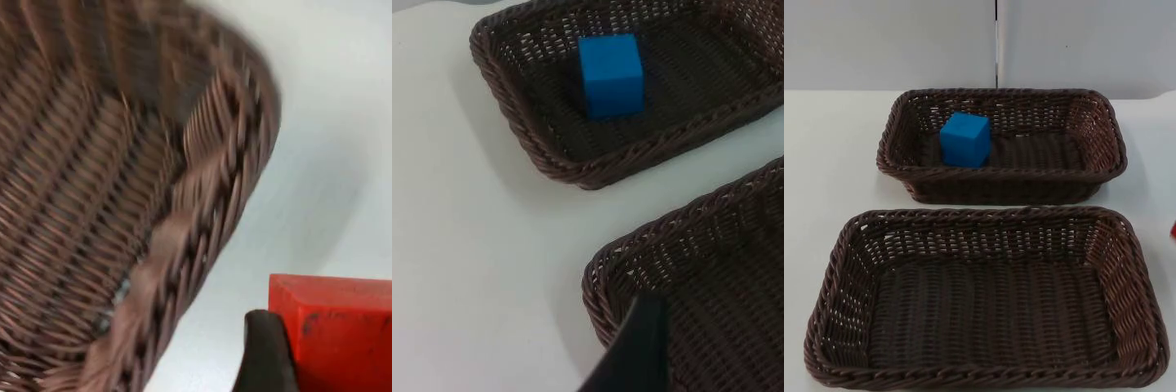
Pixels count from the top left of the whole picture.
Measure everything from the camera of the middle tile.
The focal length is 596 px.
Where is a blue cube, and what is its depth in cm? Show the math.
Location: (611, 75)
Endpoints: (607, 35), (617, 116)
Size in pixels = sqrt((617 - 607)**2 + (116 - 35)**2) = 82 px
Actual size ~ 7.1 cm
Distance = focal length * actual size / size in pixels = 596 * 7.1 / 82 = 51.6 cm
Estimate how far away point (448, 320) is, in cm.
44.1
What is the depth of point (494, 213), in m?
0.493
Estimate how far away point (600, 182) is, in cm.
49.5
